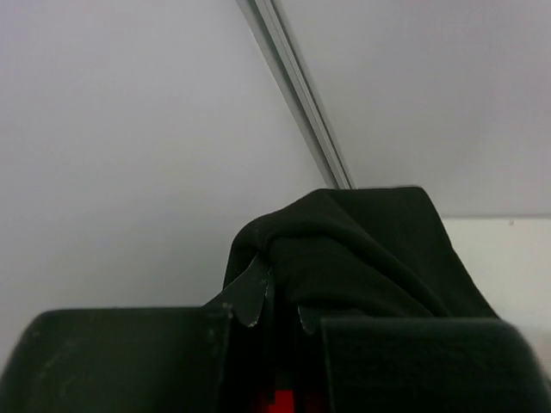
Operator: Check if the surface at (167, 101) is closer to camera than the surface at (62, 166).
Robot: No.
Operator: Do you think the surface at (369, 67) or the surface at (58, 145) is closer to the camera?
Robot: The surface at (58, 145).
Operator: What distance separates the surface at (341, 64) from the camera?
Robot: 382mm.
Operator: Quick one: depth of the surface at (195, 261)?
Robot: 286mm.
Operator: Tell me how far into the scene the surface at (37, 195) sits, measured from the camera.
Robot: 187mm.
Operator: Distance of the surface at (195, 261) relative to the surface at (167, 101)?
Robot: 133mm.
